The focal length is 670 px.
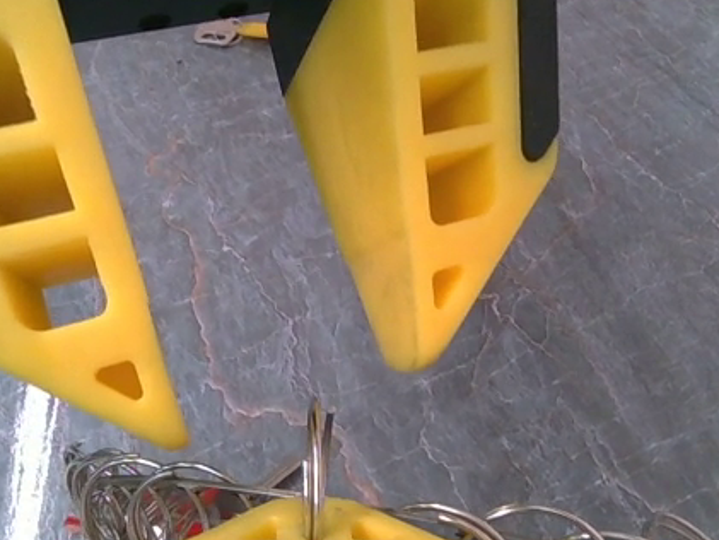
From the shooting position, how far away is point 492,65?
0.303 feet

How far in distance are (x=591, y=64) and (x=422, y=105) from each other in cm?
33.8

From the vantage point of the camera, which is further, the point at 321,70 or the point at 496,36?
the point at 321,70

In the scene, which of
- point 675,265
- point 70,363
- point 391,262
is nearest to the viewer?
point 70,363

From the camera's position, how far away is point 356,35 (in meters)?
0.096

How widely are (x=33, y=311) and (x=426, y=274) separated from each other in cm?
5.3

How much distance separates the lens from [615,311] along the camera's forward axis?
301mm

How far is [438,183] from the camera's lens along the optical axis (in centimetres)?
10.5

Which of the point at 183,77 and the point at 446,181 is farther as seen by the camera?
the point at 183,77

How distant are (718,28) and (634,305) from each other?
225 millimetres

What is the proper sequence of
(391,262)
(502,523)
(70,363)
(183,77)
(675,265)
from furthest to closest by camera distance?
(183,77)
(675,265)
(502,523)
(391,262)
(70,363)

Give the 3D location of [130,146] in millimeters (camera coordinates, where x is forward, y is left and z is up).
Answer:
(337, 118, 64)

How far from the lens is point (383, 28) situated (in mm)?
87

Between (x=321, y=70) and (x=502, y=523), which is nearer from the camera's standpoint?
(x=321, y=70)

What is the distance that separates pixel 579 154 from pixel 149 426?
314mm

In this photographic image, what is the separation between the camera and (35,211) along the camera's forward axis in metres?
0.085

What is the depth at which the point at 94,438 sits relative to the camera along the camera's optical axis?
0.252m

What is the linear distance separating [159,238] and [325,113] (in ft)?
0.693

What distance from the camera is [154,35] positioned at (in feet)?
1.273

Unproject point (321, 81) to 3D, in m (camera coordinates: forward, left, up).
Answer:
(0.113, 0.006, 0.032)

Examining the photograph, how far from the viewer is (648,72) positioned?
39.5cm

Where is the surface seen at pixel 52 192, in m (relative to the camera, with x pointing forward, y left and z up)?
(0.083, 0.039, 0.010)

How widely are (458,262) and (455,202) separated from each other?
11 millimetres
